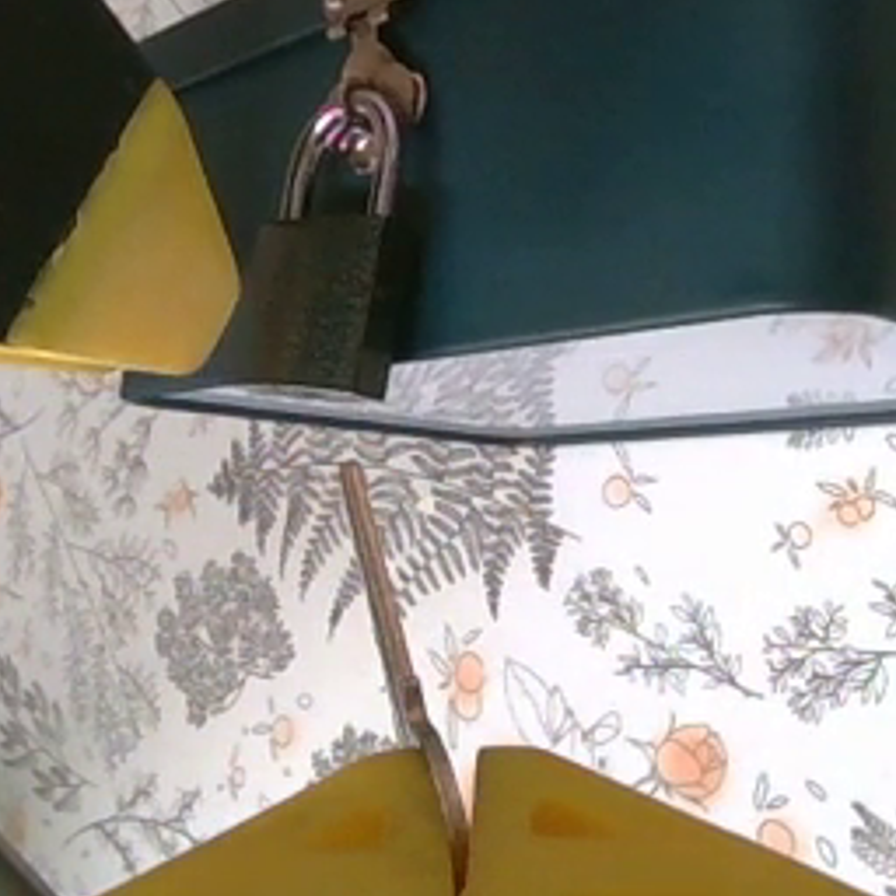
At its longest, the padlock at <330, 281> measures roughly 5 cm.
